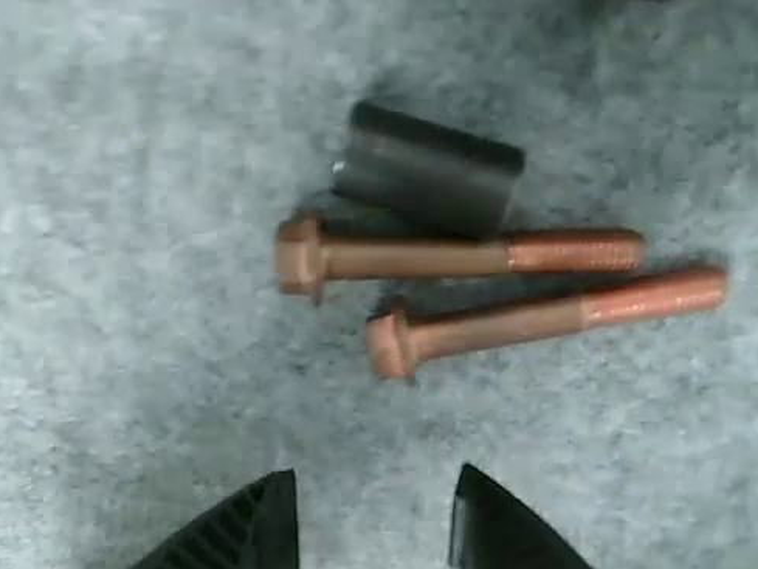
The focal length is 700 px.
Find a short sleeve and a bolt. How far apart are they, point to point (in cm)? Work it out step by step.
Short sleeve: at (427, 169), depth ~ 12.1 cm
Bolt: at (458, 256), depth ~ 13.0 cm
Gap in the image plane ~ 1.5 cm
Depth gap = 13.0 - 12.1 = 0.9 cm
Total distance = sqrt(gap in the image plane**2 + depth gap**2) = sqrt(1.5**2 + 0.9**2) = 1.7 cm
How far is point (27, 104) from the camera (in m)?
0.134
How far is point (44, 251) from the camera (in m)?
0.156
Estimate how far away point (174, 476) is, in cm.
19.6
